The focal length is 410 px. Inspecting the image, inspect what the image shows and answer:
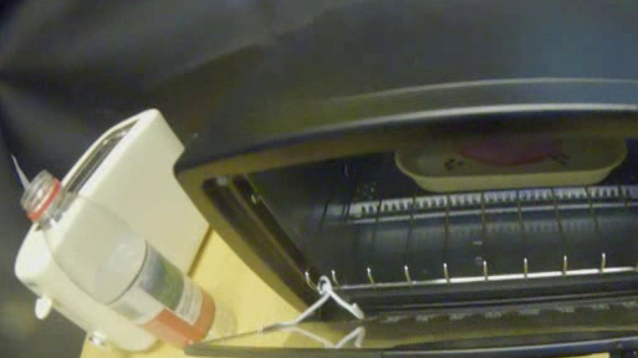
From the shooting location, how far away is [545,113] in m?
0.124

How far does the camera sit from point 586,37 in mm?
166

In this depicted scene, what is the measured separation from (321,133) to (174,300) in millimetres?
214

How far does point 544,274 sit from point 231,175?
0.694 feet

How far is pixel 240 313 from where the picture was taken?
14.06 inches

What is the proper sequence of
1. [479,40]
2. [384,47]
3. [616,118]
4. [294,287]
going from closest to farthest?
[616,118] → [479,40] → [384,47] → [294,287]

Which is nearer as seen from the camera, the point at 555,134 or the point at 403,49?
the point at 555,134

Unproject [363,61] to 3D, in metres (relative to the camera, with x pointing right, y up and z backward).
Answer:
(0.018, 0.071, -0.207)

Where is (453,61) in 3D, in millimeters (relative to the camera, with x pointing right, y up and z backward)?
(56, 64, -174)

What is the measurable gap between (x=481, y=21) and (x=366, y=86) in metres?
0.105

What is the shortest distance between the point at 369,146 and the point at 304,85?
0.072 m

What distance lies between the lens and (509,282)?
0.779 ft

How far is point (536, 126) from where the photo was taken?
0.127 m

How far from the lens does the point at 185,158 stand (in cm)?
19.2

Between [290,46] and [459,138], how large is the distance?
0.197 m

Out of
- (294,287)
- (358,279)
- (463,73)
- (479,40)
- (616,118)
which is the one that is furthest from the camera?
(358,279)

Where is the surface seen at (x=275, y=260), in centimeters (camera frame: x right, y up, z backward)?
(-2.8, -5.3, -23.7)

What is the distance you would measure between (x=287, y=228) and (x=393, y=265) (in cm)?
9.8

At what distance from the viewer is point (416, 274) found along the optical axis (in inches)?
10.89

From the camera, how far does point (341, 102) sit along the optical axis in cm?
17.2

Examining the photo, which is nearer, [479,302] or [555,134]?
[555,134]

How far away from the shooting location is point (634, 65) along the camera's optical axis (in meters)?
0.130

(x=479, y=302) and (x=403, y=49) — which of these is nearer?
(x=403, y=49)
